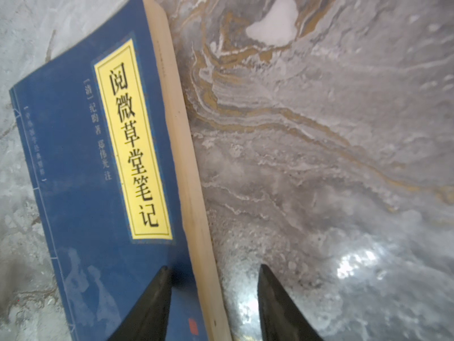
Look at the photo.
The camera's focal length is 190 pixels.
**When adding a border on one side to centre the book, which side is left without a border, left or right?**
right

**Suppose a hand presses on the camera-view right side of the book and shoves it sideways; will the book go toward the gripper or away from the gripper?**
away from the gripper

